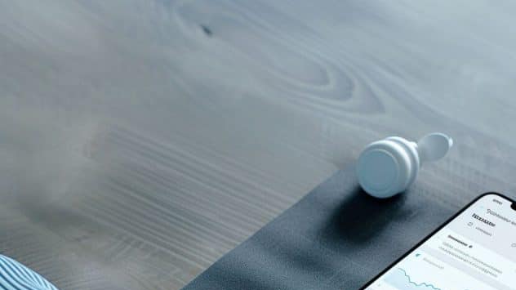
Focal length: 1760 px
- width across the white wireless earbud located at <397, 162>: 3cm.
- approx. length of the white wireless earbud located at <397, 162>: 6cm.
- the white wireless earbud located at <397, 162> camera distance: 99cm.
